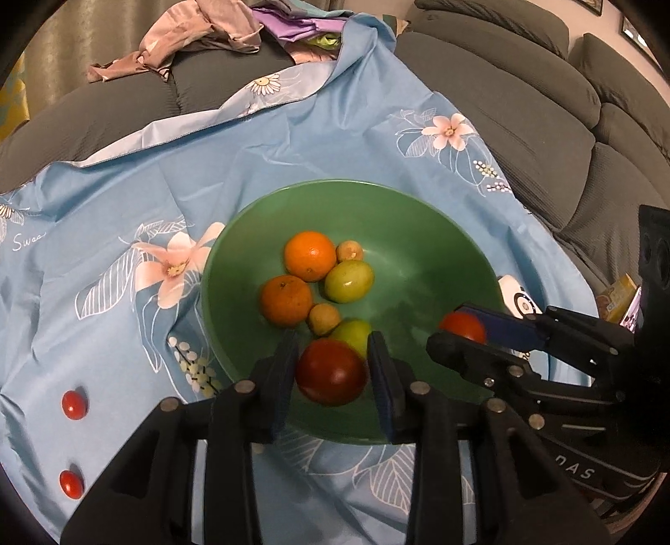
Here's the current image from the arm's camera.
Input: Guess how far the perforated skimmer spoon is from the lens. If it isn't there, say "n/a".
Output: n/a
Input: How far do you reckon point [269, 467] is from the green bowl near [335, 182]? If it isn't there, say "n/a".
Output: 23.6 cm
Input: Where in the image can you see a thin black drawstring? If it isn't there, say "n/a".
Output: n/a
Input: Is point [225, 204] located more distant from the camera compared to the large red tomato? If it isn't there, say "n/a".
Output: yes
Input: What's the camera depth reading for the cloth near [126, 201]? If it isn't there, say "n/a".
Output: 27.2 cm
Input: I want to know how far point [271, 450] is from the camera.
Output: 14.6 cm
